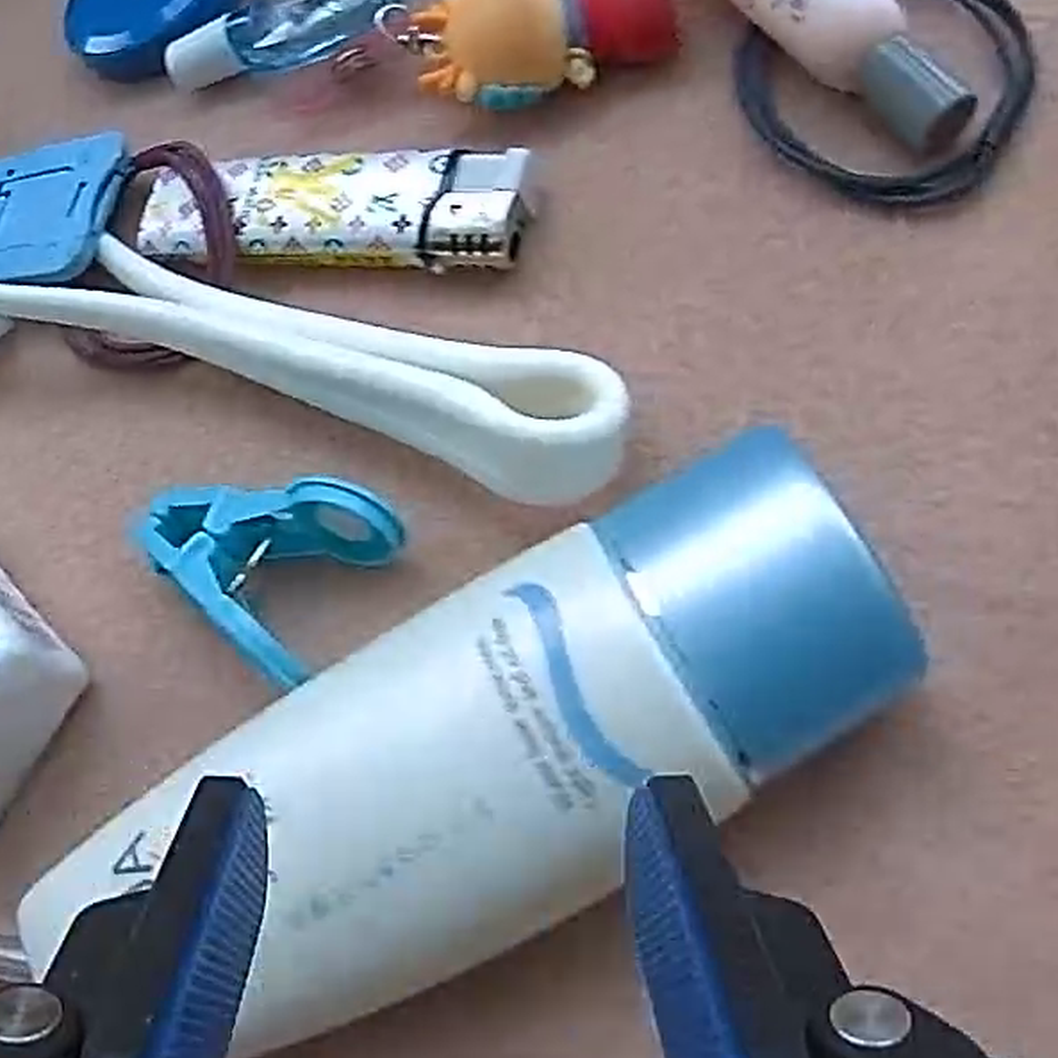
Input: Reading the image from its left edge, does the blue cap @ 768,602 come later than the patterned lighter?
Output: Yes.
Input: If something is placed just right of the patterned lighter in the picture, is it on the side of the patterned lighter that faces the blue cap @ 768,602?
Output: Yes.
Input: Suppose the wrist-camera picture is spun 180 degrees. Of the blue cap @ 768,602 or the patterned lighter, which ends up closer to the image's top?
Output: The blue cap.
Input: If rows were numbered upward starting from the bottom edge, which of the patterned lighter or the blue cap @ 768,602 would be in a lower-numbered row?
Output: The blue cap.
